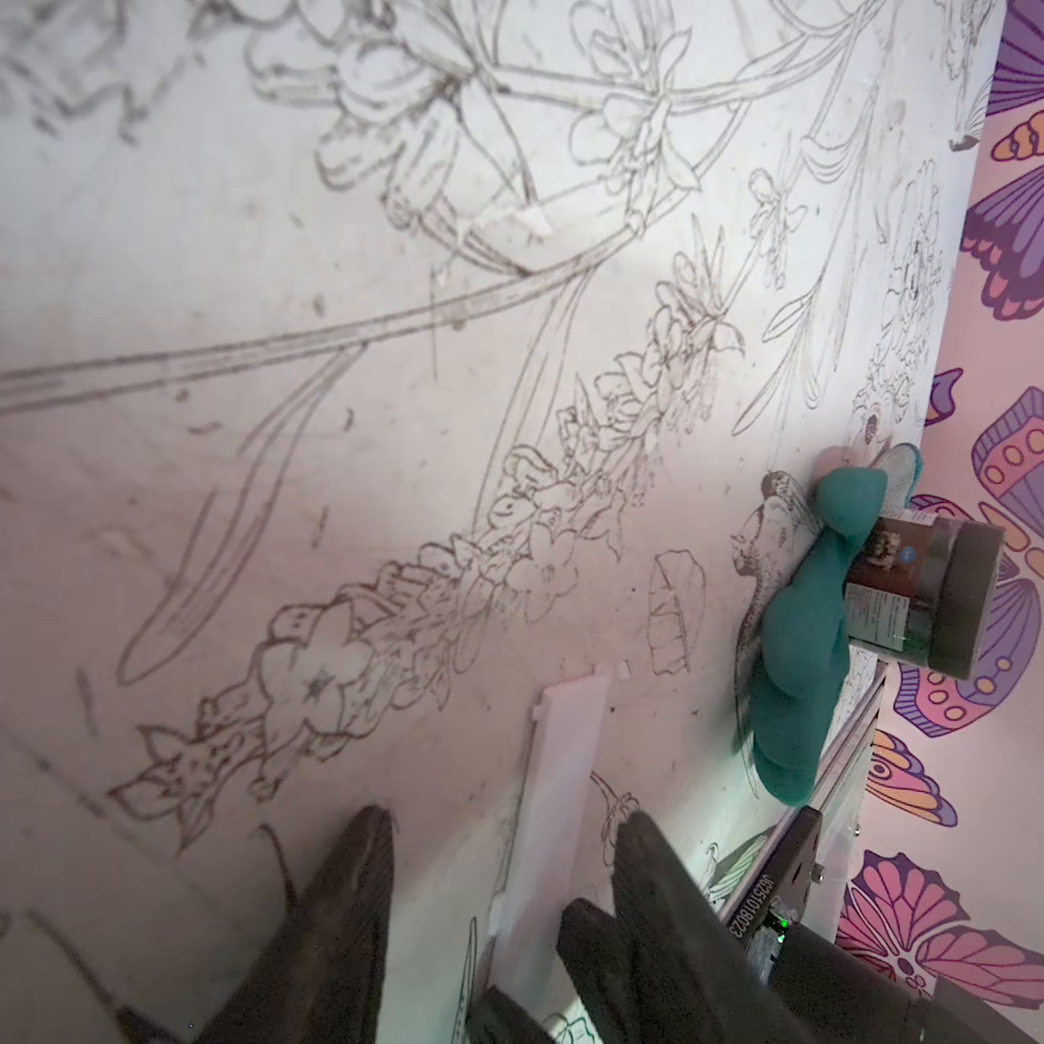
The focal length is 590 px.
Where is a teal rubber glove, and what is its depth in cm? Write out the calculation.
Pixel: (799, 676)
Edges: (773, 795), (843, 468)
Apparent span = sqrt((843 - 773)^2 + (795 - 468)^2) = 334 px
True span: about 12.7 cm
Depth = focal length * true span / apparent span = 590 * 12.7 / 334 = 22.4 cm
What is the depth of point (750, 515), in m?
0.199
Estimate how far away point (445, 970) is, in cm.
12.0
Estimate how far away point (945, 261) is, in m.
0.372
